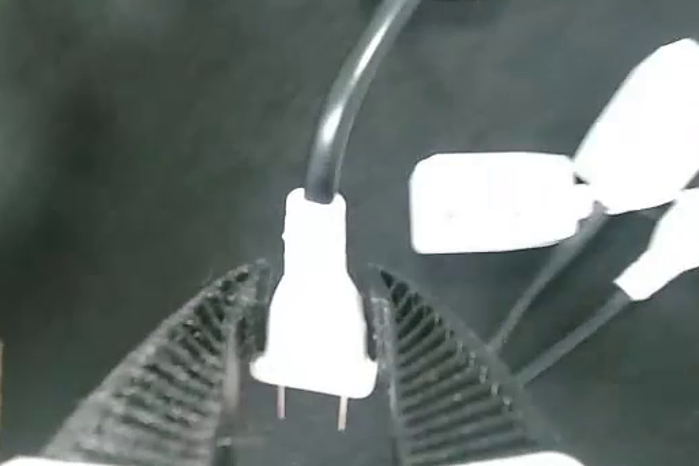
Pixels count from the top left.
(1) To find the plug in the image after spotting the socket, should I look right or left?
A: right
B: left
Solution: B
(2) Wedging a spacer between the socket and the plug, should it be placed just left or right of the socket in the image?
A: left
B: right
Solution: A
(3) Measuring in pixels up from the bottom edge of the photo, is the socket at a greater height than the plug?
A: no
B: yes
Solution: B
